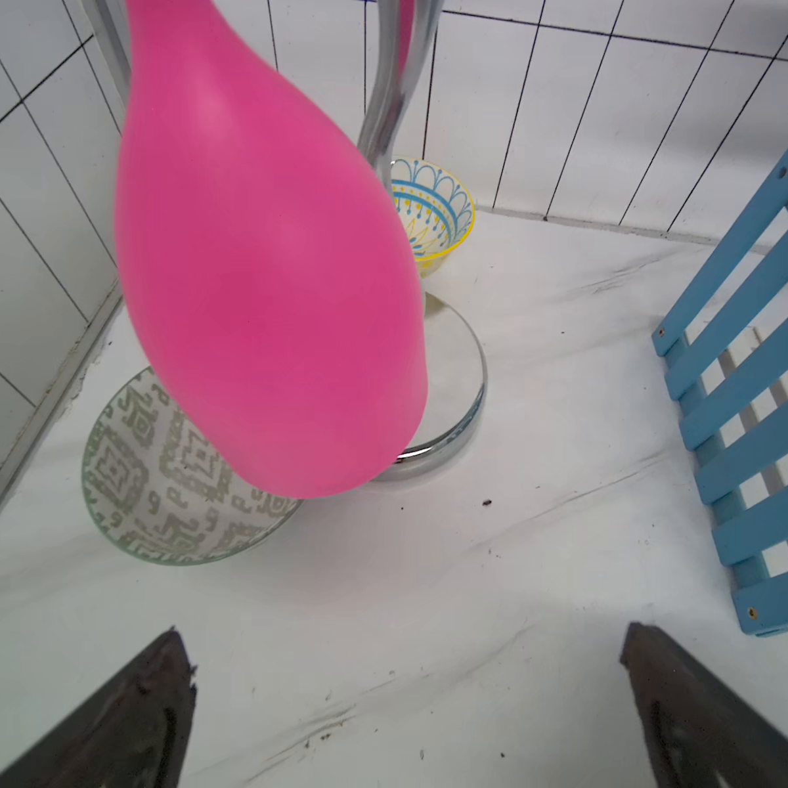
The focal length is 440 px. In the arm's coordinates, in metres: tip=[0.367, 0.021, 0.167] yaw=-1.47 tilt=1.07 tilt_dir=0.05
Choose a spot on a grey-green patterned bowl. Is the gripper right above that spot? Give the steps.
Grey-green patterned bowl: at (156, 477)
Spot straight below the gripper: (371, 686)
Gap right in the image ≈ -0.122 m
Gap up in the image ≈ 0.091 m
Image right, in the arm's axes = (cos(yaw), sin(yaw)) = (cos(-1.47), sin(-1.47)) = (0.101, -0.995)
Image up, in the arm's axes = (-sin(yaw), cos(yaw)) = (0.995, 0.101)
Move = gap right · image right + gap up · image up = -0.122 · (0.101, -0.995) + 0.091 · (0.995, 0.101) = (0.078, 0.131) m
Target = tip + move = (0.367, 0.021) + (0.078, 0.131) = (0.445, 0.152) m
Length of the move = √(0.078² + 0.131²) = 0.152 m
Lined up (within 0.02 m)? 0.152 ≥ 0.02, so no
